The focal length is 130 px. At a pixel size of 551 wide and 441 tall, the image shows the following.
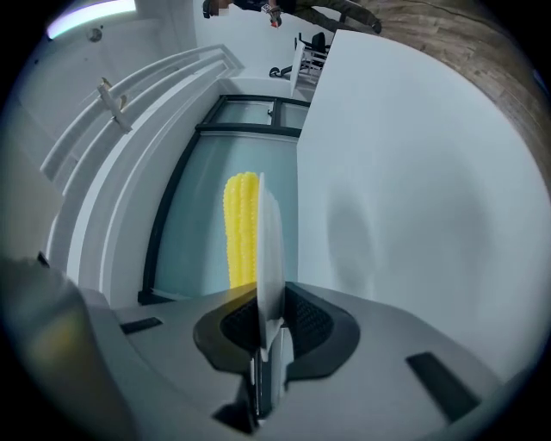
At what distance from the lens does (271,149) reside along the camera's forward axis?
115.9cm

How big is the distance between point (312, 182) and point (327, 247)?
0.237 meters

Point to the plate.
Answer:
[269,259]

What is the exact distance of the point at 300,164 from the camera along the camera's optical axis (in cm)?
58.7

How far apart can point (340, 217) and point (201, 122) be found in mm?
1590

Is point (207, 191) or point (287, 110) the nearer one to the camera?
point (207, 191)

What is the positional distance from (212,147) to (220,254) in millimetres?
986

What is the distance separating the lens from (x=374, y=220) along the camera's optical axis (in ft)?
0.589

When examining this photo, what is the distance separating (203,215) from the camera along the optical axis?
88.1 cm

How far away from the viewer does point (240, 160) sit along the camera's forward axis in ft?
3.519

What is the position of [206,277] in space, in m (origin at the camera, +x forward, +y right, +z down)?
(0.754, -0.462, 0.387)

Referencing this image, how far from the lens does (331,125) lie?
0.301 m

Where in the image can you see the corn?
[242,228]

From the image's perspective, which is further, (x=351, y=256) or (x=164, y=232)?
(x=164, y=232)

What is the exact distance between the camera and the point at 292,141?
4.024ft

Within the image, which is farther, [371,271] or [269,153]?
[269,153]

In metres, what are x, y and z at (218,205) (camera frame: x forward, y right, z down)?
(0.923, -0.435, -0.103)

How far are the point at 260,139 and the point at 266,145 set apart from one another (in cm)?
9.4

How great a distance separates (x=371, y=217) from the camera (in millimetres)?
187
